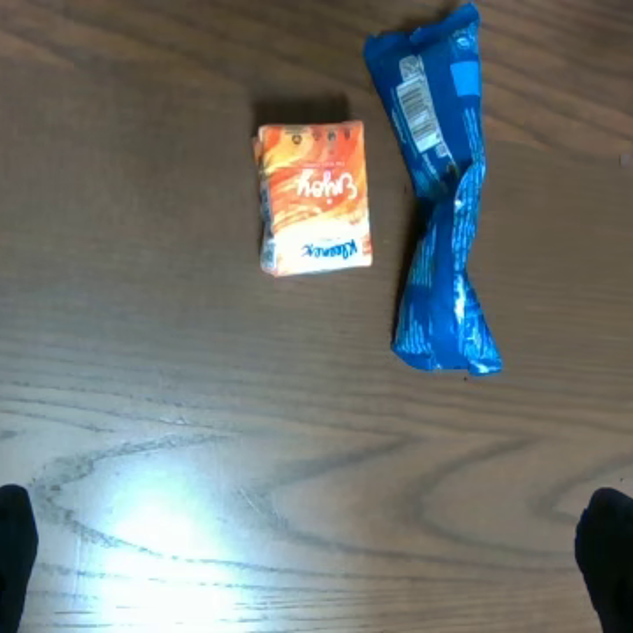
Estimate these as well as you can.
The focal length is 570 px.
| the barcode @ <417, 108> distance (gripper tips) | 10 inches. |
